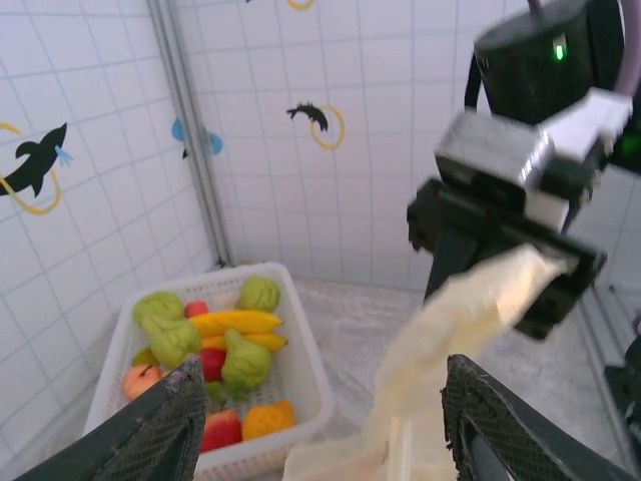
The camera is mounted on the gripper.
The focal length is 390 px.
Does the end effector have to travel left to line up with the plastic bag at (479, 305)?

no

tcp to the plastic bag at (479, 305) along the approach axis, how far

0.031 m.

